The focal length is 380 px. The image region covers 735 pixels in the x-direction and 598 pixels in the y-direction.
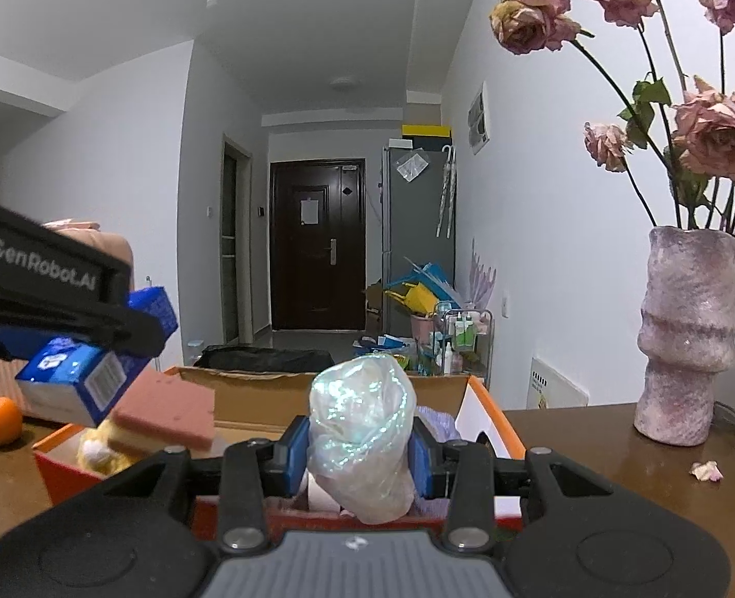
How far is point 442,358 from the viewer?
6.428 feet

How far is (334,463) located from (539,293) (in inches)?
53.91

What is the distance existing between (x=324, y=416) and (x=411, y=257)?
2.836m

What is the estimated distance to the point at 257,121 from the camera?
4.078 meters

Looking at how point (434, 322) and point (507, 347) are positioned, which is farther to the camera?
point (434, 322)

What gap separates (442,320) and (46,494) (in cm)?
191.4

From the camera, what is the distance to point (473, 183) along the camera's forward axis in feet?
7.539

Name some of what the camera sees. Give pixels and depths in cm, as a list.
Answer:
- yellow plush [100,450]: 19.8 cm
- pink layered sponge [167,417]: 21.5 cm
- crumpled iridescent plastic bag [362,427]: 11.7 cm

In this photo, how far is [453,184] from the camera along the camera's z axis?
2818 mm

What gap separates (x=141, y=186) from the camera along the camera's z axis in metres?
2.409

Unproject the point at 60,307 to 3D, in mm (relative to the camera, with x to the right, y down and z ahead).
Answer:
(-76, 0, 73)

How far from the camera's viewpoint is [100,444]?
0.663 feet

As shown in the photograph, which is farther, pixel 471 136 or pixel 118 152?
pixel 118 152

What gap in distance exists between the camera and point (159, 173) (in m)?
2.402

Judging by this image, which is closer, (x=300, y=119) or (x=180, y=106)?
(x=180, y=106)

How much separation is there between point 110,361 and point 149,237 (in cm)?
280.4

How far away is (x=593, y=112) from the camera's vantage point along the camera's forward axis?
833 millimetres

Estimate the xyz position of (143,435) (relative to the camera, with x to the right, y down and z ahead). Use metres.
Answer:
(-0.139, 0.081, 0.197)
